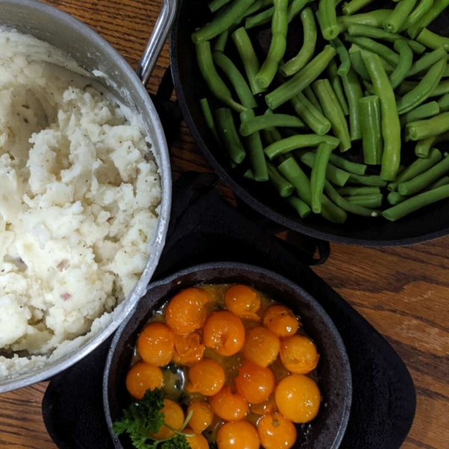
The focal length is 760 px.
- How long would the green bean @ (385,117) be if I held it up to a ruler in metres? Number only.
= 0.075
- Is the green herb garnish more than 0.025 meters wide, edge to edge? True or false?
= True
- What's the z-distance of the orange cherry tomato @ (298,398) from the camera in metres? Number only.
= 0.470
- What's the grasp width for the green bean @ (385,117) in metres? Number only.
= 0.010
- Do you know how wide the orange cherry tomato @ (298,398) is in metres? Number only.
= 0.027
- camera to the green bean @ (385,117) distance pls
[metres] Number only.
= 0.466
